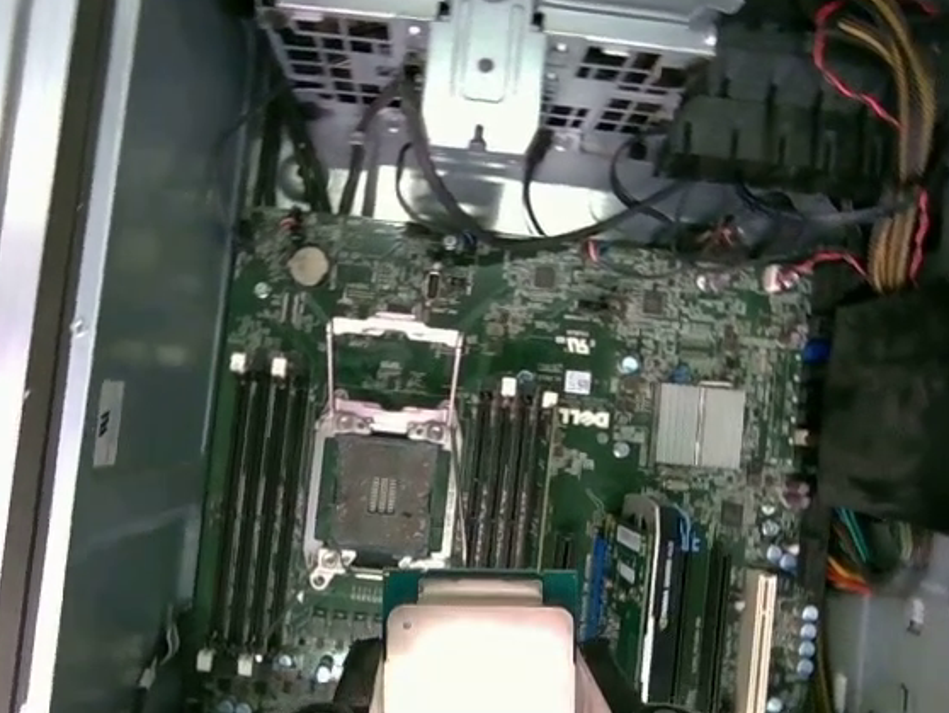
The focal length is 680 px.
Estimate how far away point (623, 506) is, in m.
0.350
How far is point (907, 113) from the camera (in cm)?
26.4
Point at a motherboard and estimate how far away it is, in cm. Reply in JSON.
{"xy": [437, 404], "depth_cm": 35.0}
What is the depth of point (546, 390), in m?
0.340
